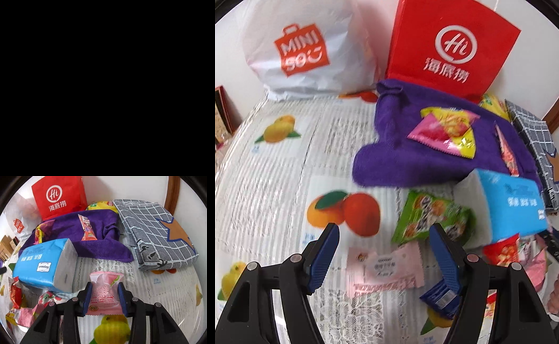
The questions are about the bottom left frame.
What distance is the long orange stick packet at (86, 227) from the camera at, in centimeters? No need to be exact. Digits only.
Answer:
19
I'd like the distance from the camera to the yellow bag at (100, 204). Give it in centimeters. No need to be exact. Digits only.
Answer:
27
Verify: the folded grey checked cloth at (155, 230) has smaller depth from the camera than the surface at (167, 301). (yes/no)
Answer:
No.
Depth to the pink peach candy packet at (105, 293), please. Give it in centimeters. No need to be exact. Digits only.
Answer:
10
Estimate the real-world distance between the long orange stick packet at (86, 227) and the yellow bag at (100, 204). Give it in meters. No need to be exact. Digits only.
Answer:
0.18
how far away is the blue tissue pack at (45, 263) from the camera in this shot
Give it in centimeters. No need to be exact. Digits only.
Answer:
9
